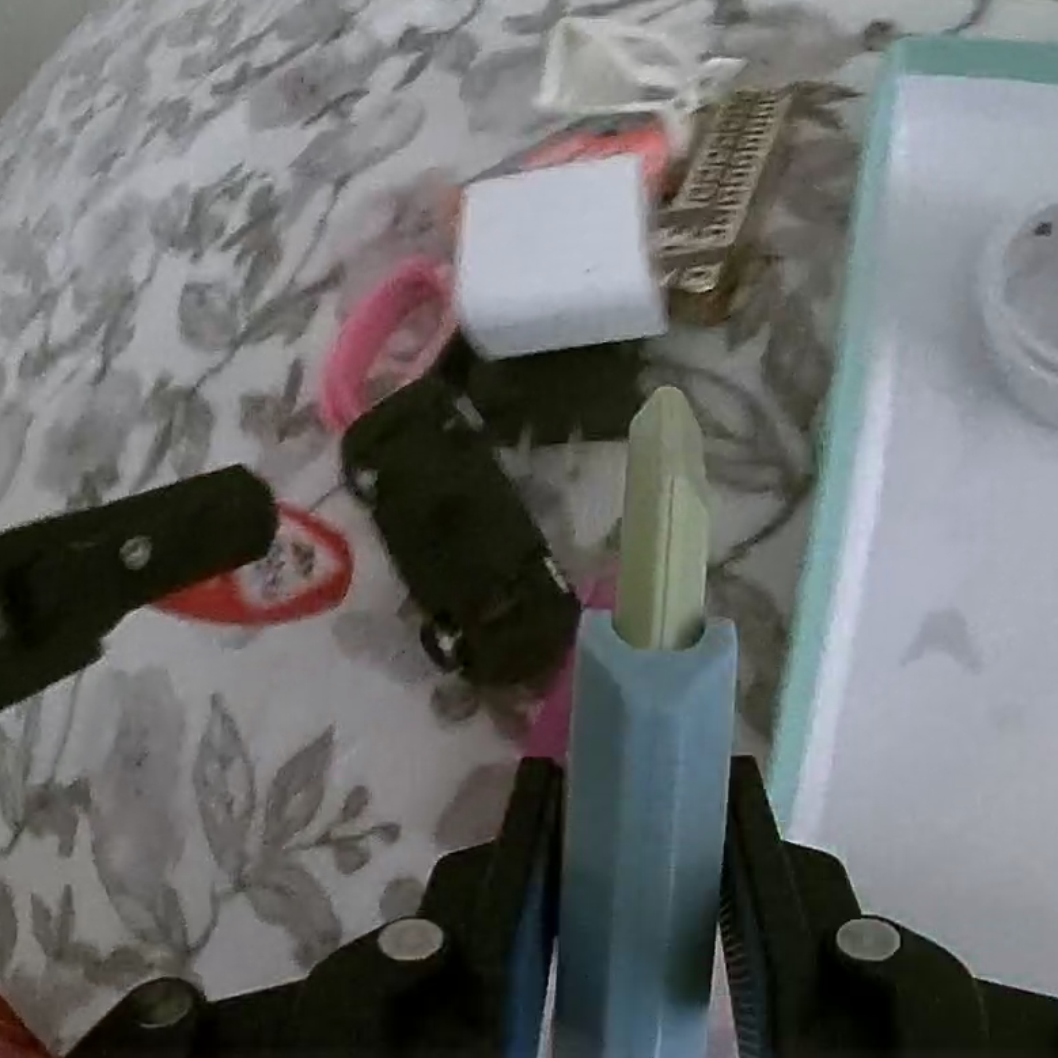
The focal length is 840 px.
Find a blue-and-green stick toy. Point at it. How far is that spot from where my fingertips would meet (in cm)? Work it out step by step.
Where the fingertips would meet: pixel (633, 793), depth ≈ 12.9 cm
Blue-and-green stick toy: pixel (645, 800), depth ≈ 9.8 cm
Ahead = object depth - fingertip depth = 9.8 - 12.9 = -3.1 cm
Right of the fingertips ≈ 0.1 cm
Down from the fingertips ≈ -0.8 cm
Distance = sqrt(ahead^2 + right^2 + down^2) = sqrt((-3.1)^2 + 0.1^2 + (-0.8)^2) = 3.2 cm
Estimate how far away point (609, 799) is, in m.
0.099
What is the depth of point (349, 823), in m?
0.199
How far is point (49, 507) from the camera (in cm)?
29.0
